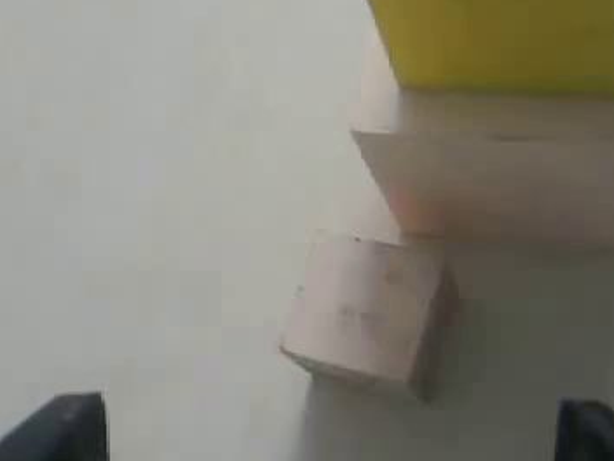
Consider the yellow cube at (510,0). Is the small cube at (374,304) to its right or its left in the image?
left
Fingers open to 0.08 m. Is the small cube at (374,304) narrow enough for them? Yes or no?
yes
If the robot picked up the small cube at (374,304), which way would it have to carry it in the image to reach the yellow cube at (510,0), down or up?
up
